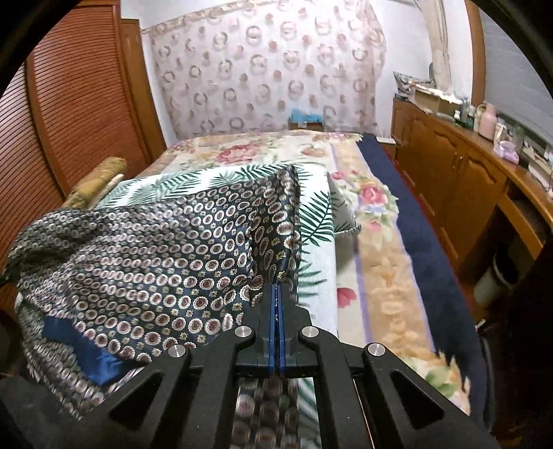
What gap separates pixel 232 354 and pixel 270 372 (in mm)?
15

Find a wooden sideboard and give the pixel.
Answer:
[460, 180]

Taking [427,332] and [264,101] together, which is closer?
[427,332]

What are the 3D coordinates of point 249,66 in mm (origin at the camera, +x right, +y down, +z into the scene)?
(-243, -1606, 1568)

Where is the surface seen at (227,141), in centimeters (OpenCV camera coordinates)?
(-33.9, -67.1, 141.3)

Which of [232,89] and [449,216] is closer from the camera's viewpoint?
[449,216]

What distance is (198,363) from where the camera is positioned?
63 mm

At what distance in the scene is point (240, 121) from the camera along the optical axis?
6.461 feet

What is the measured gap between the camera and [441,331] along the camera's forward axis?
0.371 metres

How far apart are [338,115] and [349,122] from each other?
12.7 cm

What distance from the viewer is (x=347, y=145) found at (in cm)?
121.6

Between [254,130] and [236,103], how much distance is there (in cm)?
35.5

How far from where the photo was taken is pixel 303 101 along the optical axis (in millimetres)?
1776

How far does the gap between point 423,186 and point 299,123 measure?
1.283 m

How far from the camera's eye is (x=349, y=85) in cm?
158.6

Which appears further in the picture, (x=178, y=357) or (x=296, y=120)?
(x=296, y=120)

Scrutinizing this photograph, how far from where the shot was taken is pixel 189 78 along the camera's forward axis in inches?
64.68

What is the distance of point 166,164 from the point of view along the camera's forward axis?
124.8 centimetres

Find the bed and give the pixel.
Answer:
(376, 276)
